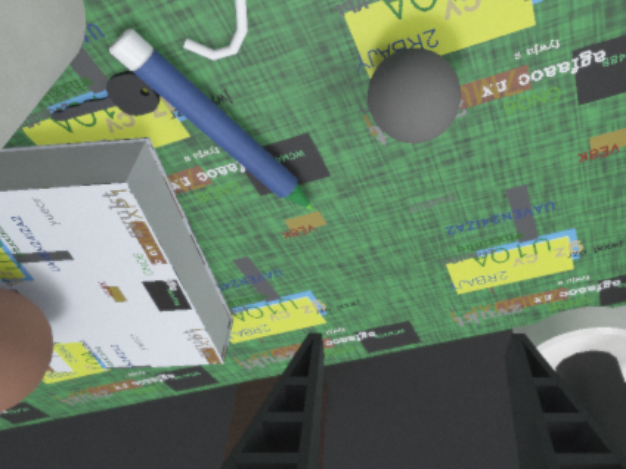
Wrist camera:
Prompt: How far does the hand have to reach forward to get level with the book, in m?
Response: About 0.118 meters.

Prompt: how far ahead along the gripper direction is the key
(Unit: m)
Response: About 0.150 meters.

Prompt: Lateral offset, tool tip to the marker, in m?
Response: Left by 0.087 meters.

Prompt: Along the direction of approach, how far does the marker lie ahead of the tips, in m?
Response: About 0.141 meters.

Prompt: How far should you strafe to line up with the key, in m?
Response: Left by 0.128 meters.

